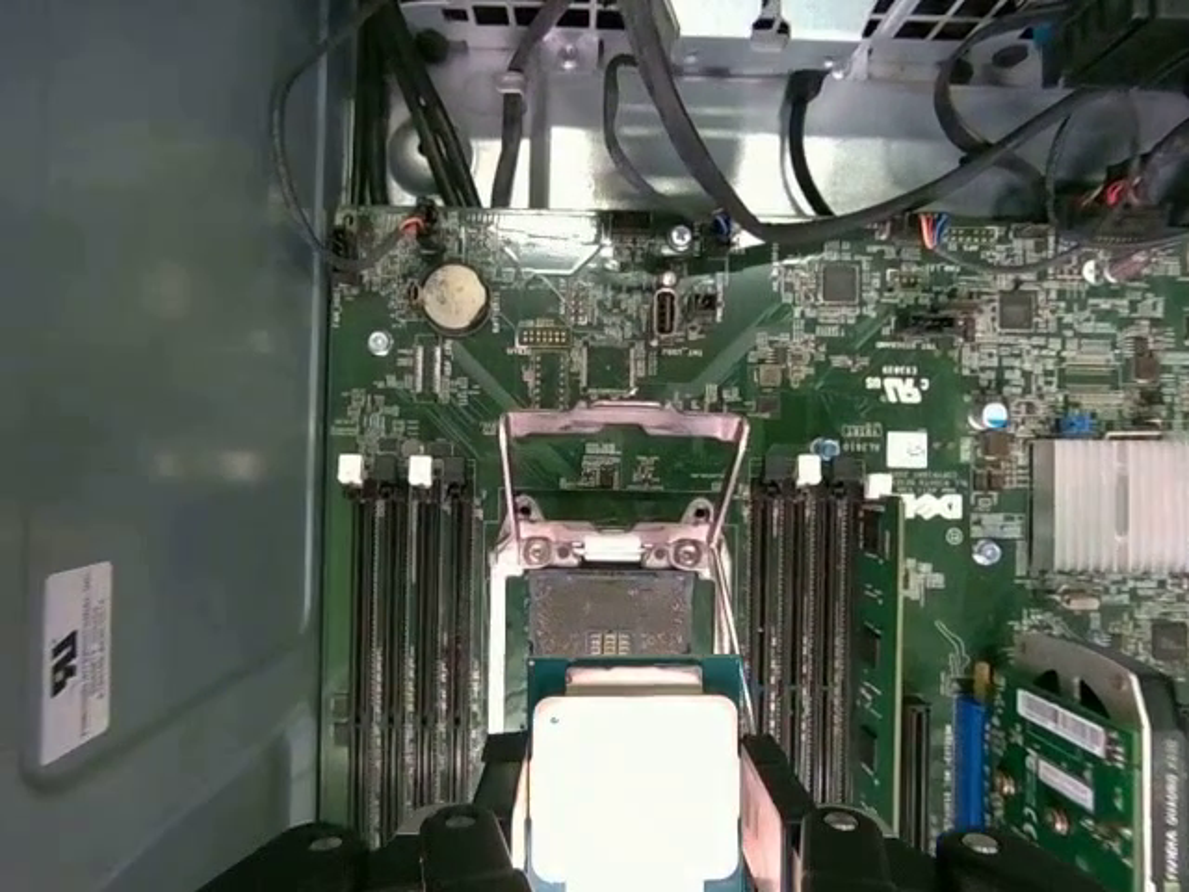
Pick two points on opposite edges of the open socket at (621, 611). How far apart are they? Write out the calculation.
True size ~ 5.8 cm
Opposite edges: (527, 613), (711, 610)
Apparent size = sqrt((711 - 527)**2 + (613 - 610)**2) = 184 px
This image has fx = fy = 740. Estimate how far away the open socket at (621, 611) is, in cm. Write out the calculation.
Distance from the camera = focal length * true size / apparent size = 740 * 5.8 / 184 = 23.3 cm
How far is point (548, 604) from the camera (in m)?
0.230
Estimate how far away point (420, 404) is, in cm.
23.3
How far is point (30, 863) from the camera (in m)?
0.112
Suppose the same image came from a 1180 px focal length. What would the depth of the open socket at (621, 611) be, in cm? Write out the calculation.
Distance from the camera = focal length * true size / apparent size = 1180 * 5.8 / 184 = 37.2 cm
